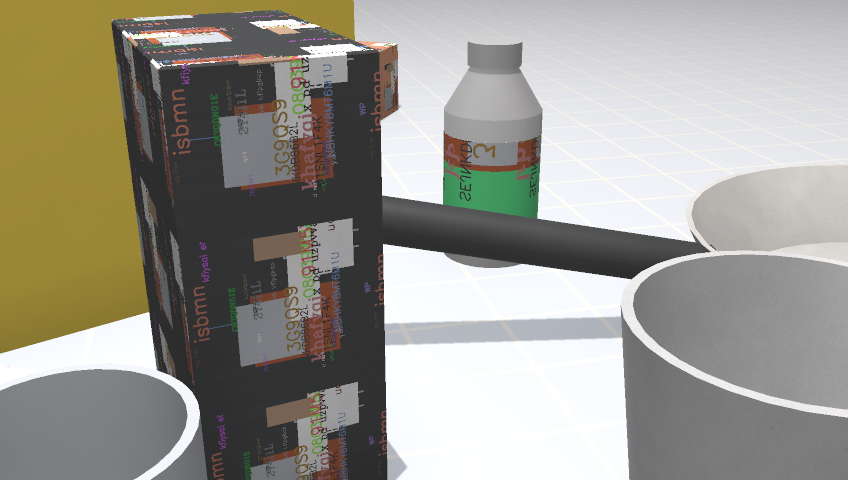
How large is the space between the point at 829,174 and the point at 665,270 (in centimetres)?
34.3

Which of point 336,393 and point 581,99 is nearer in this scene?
point 336,393

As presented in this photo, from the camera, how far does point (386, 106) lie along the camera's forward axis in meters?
0.826

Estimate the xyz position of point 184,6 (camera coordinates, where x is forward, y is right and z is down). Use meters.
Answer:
(0.414, -0.113, -0.110)

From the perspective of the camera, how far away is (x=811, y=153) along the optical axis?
71.7 cm

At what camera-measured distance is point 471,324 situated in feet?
1.433

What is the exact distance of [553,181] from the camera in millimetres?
649

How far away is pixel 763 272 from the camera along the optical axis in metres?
0.252

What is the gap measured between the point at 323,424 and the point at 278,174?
0.090 metres

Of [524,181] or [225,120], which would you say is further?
[524,181]

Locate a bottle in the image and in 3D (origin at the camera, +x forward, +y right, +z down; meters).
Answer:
(492, 137), at (0.473, 0.037, -0.055)

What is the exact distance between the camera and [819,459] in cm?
18.0

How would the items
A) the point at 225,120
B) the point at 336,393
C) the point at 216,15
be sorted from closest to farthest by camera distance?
the point at 225,120
the point at 336,393
the point at 216,15

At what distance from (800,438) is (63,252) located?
342 millimetres

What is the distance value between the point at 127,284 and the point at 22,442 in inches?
8.17

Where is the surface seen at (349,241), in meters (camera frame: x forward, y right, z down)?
(0.276, -0.023, 0.000)

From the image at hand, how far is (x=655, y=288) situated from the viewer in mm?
241

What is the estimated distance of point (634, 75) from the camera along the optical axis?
3.328 feet
